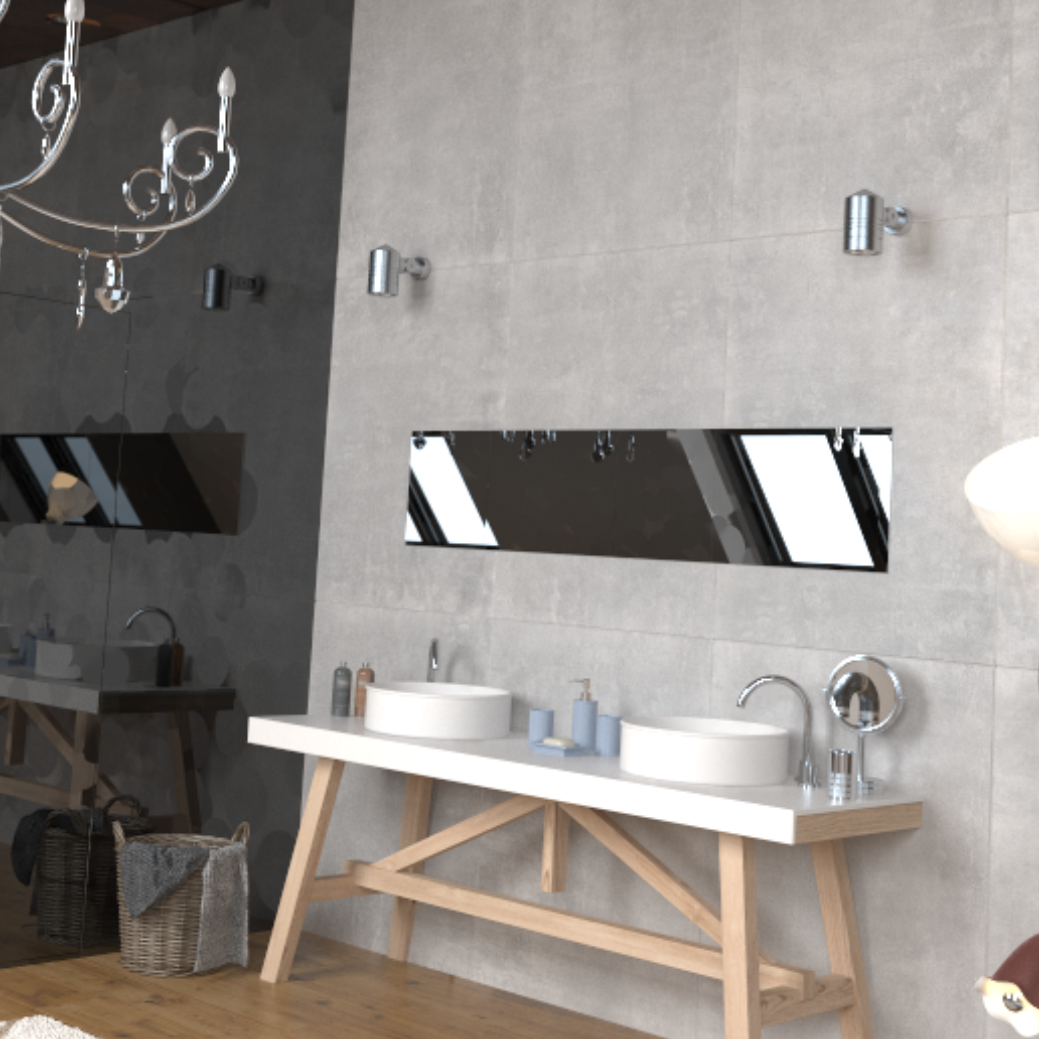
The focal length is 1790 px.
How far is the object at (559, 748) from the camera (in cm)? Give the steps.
Opposite edges: (527, 743), (592, 752)
Real span ≈ 18.3 cm
Span in the image = √((592 − 527)² + (752 − 743)²) = 66 px
Distance from the camera = focal length × real span ÷ span in the image = 1790 × 18.3 ÷ 66 = 496.3 cm
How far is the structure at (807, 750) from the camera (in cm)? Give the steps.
Opposite edges: (741, 691), (816, 784)
Real span ≈ 31.1 cm
Span in the image = √((816 − 741)² + (784 − 691)²) = 119 px
Distance from the camera = focal length × real span ÷ span in the image = 1790 × 31.1 ÷ 119 = 467.8 cm
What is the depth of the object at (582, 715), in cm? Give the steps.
Opposite edges: (586, 677), (583, 749)
Real span ≈ 20.4 cm
Span in the image = √((586 − 583)² + (749 − 677)²) = 72 px
Distance from the camera = focal length × real span ÷ span in the image = 1790 × 20.4 ÷ 72 = 507.2 cm
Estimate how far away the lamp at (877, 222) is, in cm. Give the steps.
Opposite edges: (844, 222), (910, 222)
Real span ≈ 17.3 cm
Span in the image = 910 − 844 = 66 px
Distance from the camera = focal length × real span ÷ span in the image = 1790 × 17.3 ÷ 66 = 469.2 cm
